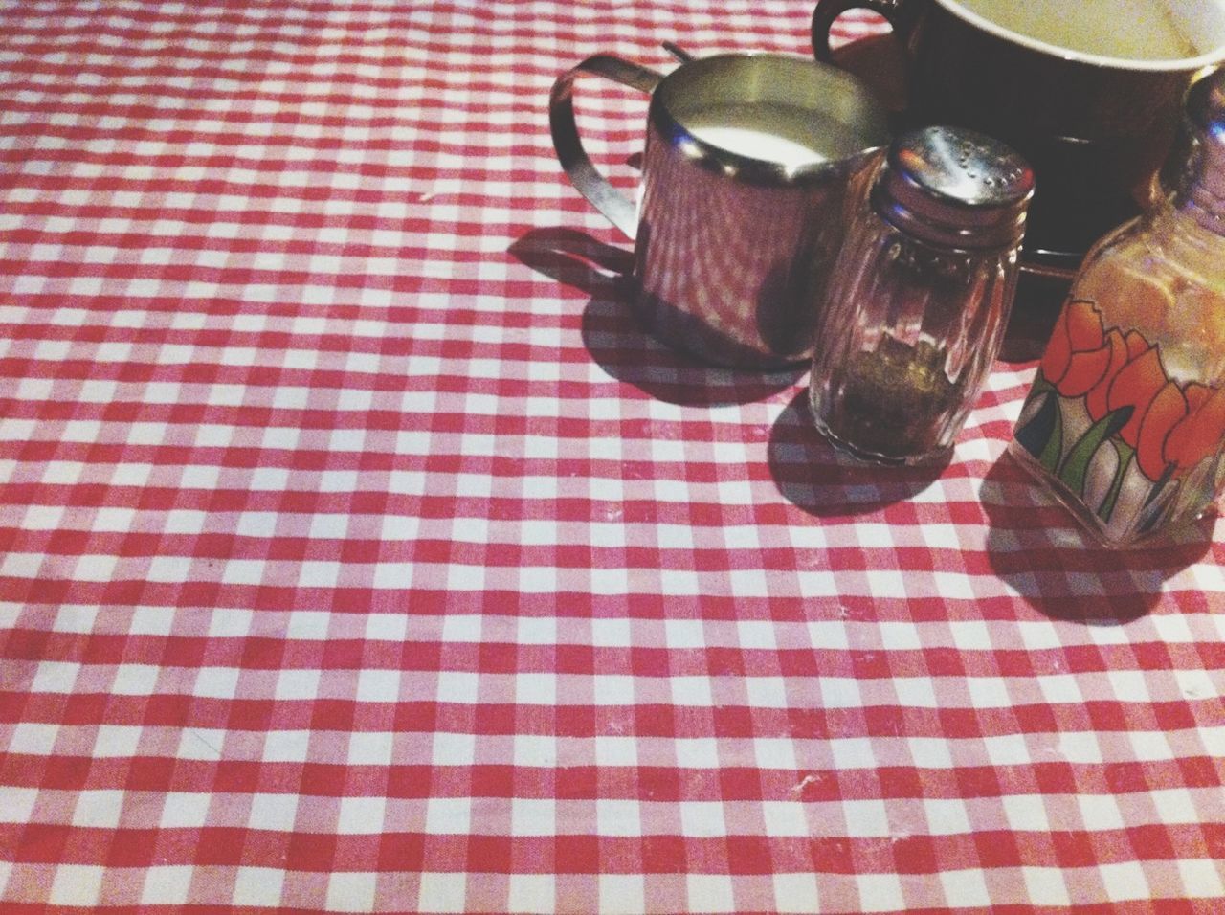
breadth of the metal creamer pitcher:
0.070 m
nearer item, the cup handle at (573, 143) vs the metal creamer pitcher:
the metal creamer pitcher
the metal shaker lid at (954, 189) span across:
0.037 m
